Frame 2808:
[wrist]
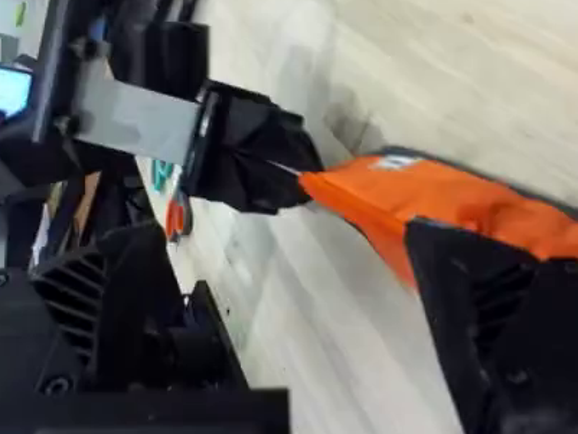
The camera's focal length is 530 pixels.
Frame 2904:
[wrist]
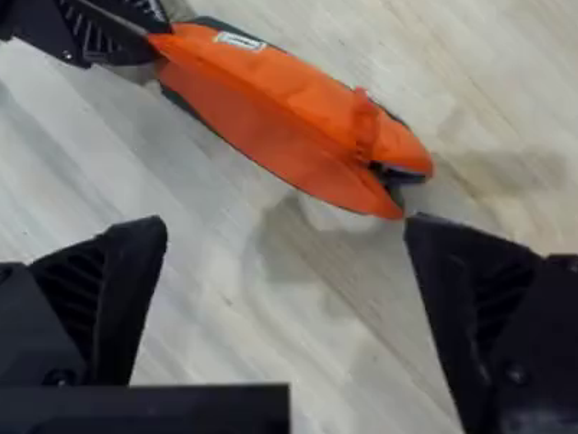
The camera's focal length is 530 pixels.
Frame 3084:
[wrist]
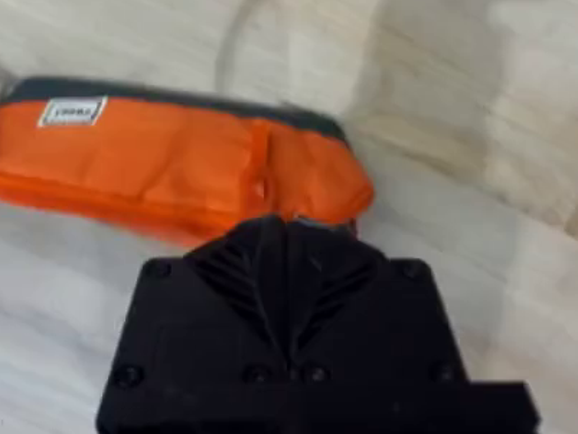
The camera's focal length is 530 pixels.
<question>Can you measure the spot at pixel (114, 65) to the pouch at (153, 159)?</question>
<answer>about 0.096 m</answer>
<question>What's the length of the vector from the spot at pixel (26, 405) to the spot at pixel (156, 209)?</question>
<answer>about 0.287 m</answer>
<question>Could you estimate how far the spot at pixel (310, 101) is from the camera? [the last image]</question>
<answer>about 0.321 m</answer>
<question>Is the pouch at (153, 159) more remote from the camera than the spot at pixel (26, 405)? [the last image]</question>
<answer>no</answer>
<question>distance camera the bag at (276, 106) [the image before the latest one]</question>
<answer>about 0.346 m</answer>
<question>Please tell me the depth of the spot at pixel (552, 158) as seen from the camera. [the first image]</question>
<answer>about 0.321 m</answer>
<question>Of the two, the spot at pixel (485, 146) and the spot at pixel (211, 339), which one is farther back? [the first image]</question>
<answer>the spot at pixel (211, 339)</answer>
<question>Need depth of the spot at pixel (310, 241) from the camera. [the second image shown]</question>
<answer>about 0.449 m</answer>
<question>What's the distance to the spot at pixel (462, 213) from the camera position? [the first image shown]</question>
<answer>about 0.276 m</answer>
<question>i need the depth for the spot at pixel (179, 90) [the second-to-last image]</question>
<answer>about 0.400 m</answer>
